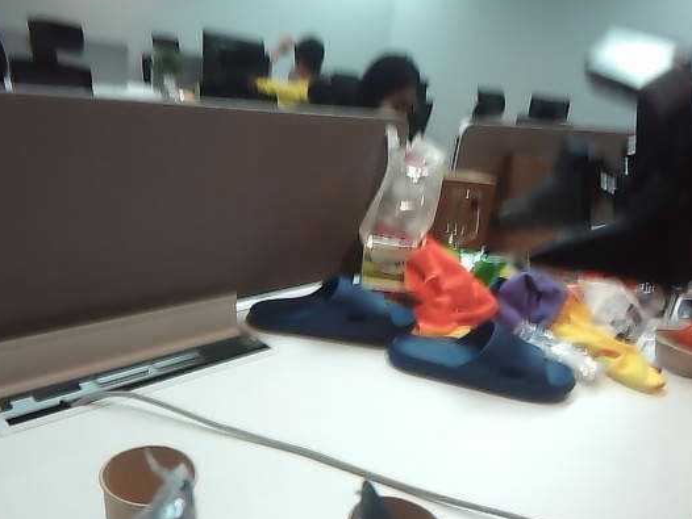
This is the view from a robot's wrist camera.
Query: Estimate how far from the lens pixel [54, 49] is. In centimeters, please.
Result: About 344.6 centimeters.
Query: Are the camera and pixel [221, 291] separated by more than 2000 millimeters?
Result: No.
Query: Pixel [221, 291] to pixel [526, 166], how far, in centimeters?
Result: About 85.5 centimeters.
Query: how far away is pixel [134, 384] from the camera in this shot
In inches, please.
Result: About 30.2 inches.
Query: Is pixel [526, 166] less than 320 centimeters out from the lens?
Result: Yes.
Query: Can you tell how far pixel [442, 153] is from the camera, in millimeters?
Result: About 1180 millimeters.
